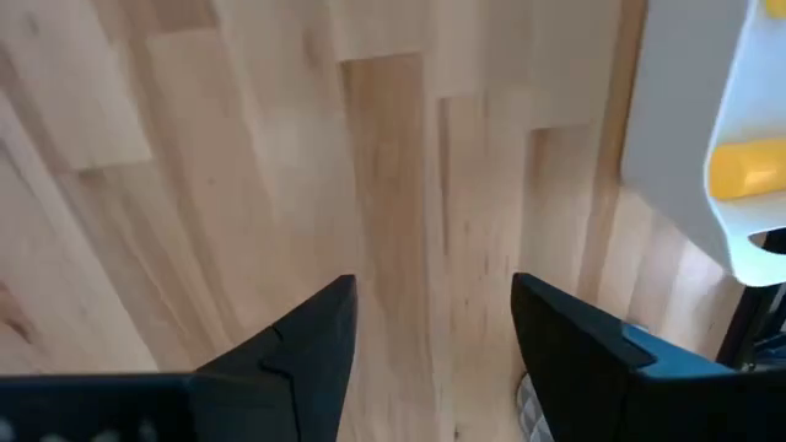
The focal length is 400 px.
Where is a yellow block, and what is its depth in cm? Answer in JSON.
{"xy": [746, 163], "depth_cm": 21.2}
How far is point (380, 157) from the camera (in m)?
0.195
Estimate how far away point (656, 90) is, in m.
0.192
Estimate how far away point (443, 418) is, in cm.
30.8
